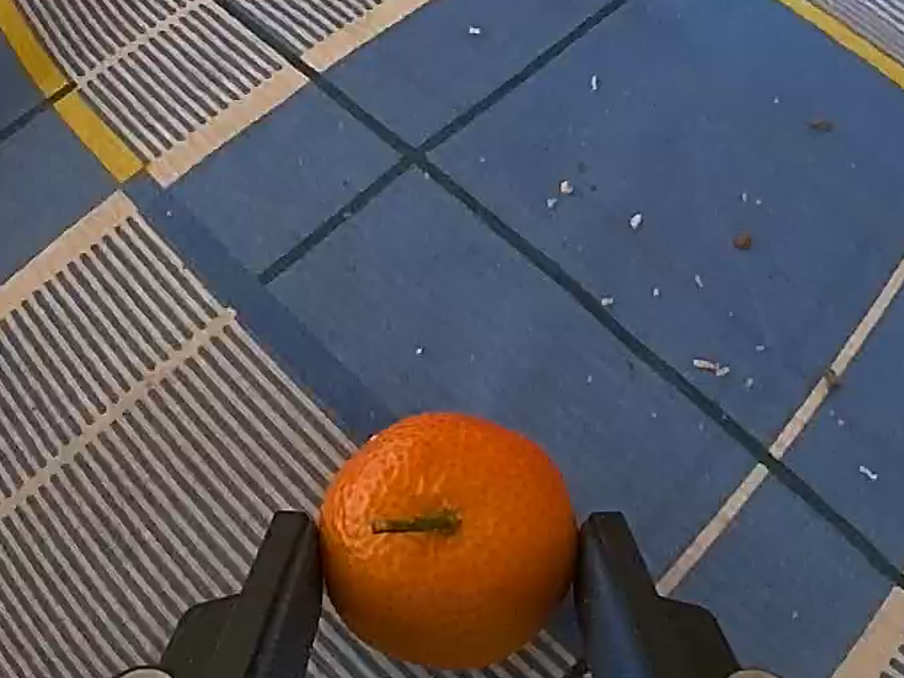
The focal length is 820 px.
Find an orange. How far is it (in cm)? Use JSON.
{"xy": [452, 517], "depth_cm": 10.9}
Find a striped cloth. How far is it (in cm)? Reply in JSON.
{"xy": [489, 12], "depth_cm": 19.5}
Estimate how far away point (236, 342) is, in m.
0.16
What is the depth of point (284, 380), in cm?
15.3
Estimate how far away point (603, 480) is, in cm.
14.5
